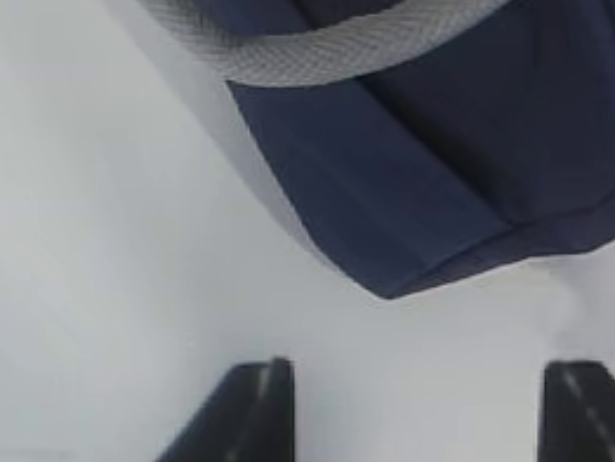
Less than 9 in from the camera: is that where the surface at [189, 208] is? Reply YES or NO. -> NO
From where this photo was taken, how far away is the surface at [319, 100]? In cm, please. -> 31.2 cm
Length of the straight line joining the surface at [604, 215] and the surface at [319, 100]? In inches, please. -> 3.4 in
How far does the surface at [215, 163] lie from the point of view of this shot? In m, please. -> 0.411 m
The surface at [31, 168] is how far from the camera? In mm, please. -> 395 mm
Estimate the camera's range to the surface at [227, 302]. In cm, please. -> 40.7 cm
